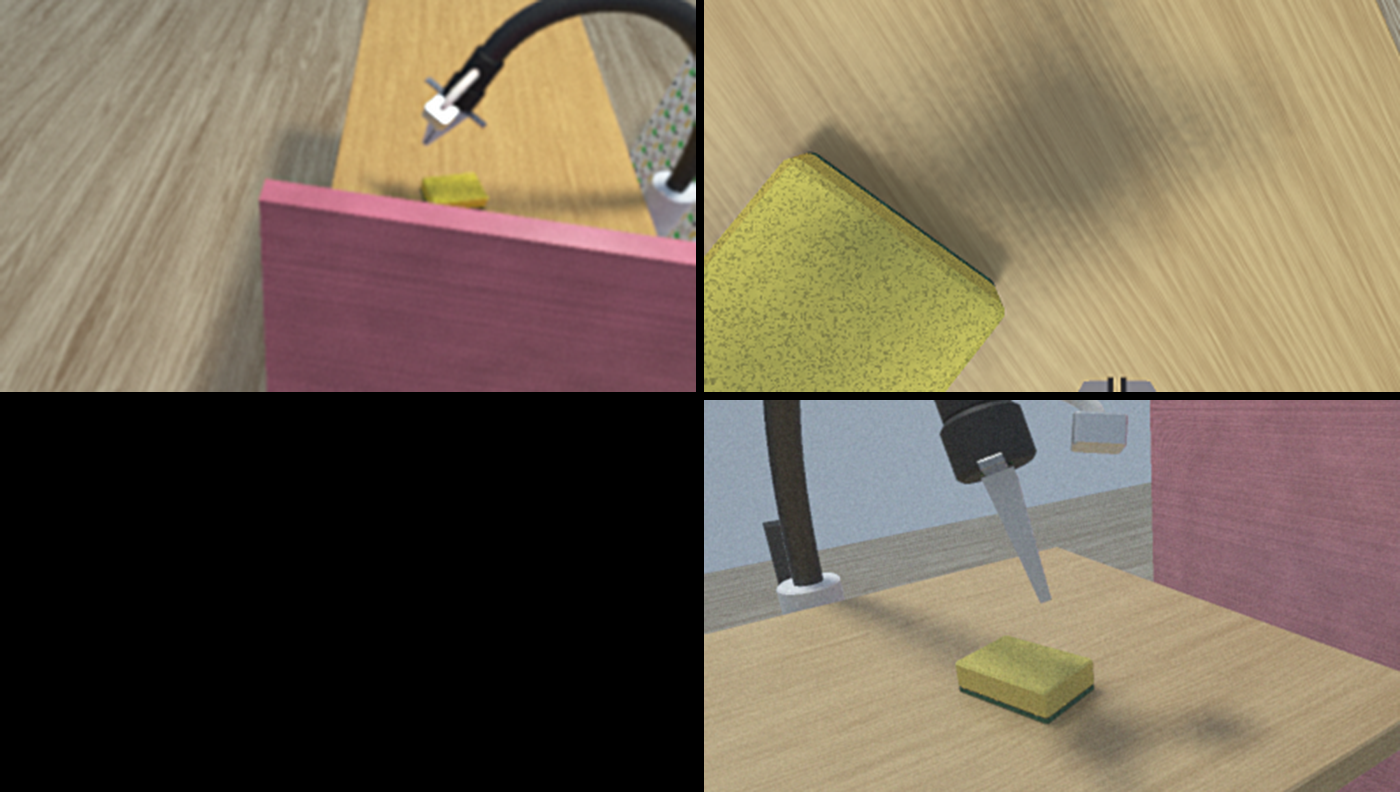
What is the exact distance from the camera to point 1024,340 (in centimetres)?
22.9

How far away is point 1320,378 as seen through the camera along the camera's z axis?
253mm

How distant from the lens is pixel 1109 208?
229 millimetres

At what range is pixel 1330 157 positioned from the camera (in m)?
0.243

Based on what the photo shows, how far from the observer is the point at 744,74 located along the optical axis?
204 mm

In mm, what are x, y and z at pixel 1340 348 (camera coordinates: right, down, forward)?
(112, 59, 253)

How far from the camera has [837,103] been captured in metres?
0.210

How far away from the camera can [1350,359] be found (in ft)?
0.834

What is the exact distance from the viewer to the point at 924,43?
0.212 meters

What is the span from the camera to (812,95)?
208 millimetres
